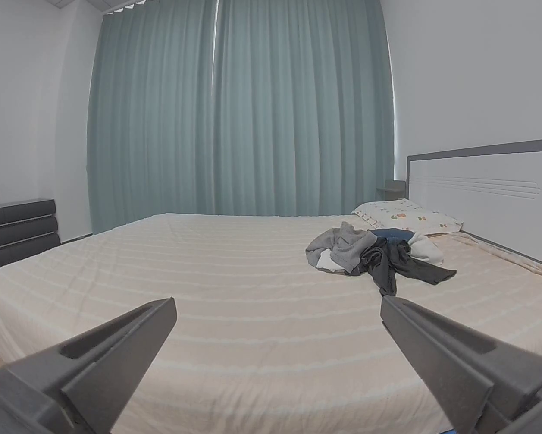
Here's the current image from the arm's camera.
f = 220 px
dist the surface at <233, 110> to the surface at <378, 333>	1.99 meters
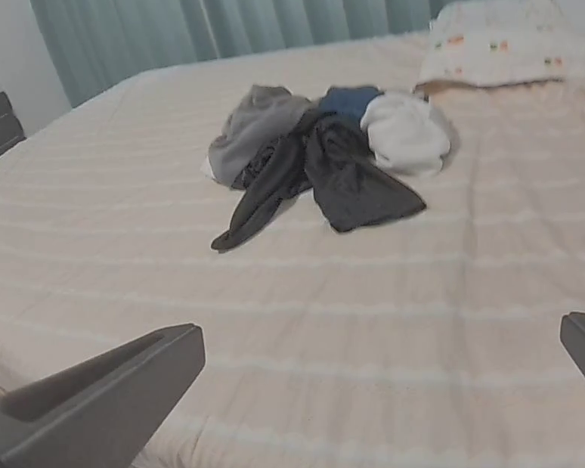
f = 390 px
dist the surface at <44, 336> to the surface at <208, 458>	0.35 meters
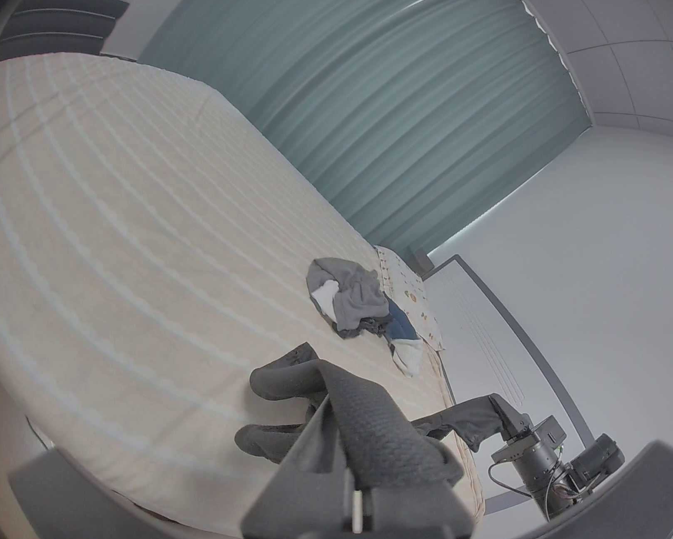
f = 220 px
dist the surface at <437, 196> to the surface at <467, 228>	0.39 meters
